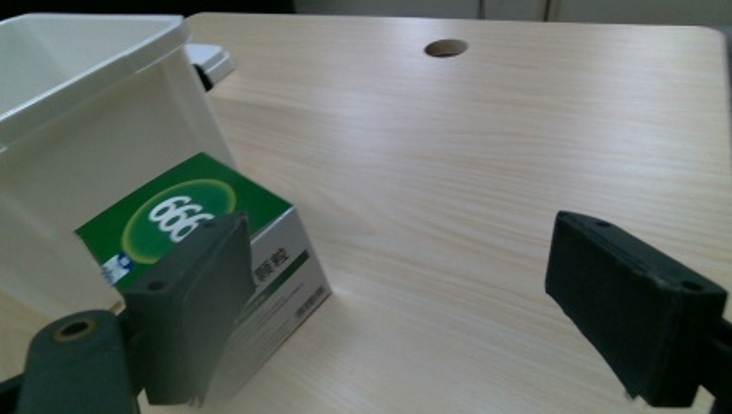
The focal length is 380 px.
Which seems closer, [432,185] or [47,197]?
[47,197]

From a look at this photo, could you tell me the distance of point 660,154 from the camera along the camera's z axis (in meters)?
0.26

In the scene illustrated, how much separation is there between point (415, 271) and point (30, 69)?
0.38 m

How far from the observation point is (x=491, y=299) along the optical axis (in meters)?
0.21

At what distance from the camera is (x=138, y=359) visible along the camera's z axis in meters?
0.07

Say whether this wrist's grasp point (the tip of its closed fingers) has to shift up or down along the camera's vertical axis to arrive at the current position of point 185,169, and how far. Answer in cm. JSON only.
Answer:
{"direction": "up", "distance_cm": 2.7}

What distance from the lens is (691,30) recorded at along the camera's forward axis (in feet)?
1.21

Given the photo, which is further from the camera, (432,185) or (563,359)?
(432,185)

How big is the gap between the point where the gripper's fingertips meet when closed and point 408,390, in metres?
0.11

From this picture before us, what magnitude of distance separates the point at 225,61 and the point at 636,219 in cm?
46.3

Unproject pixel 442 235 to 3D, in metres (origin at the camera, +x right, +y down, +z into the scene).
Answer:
(0.050, 0.019, 0.245)

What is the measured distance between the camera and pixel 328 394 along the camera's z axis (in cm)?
18.6

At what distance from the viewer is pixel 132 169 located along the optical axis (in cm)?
22.5

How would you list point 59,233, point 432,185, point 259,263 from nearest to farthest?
point 259,263
point 59,233
point 432,185

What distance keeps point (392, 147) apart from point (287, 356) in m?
0.18

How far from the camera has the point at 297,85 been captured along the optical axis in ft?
1.40

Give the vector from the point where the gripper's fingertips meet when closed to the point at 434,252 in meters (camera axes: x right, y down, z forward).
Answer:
(0.034, 0.022, 0.124)

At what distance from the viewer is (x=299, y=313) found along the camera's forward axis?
0.21 m

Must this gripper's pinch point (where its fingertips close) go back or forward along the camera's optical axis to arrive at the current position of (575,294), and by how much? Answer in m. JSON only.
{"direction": "back", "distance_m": 0.027}

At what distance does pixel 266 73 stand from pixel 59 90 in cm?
30.2

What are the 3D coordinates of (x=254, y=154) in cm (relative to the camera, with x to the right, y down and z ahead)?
(-10.1, -4.8, 34.2)

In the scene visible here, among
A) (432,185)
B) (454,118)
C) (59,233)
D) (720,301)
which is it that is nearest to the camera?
(720,301)

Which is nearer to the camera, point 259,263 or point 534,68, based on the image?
point 259,263

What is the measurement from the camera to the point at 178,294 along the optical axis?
65mm

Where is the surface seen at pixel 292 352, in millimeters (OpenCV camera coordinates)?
(-40, 80, 205)

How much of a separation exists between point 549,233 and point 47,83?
0.44 metres
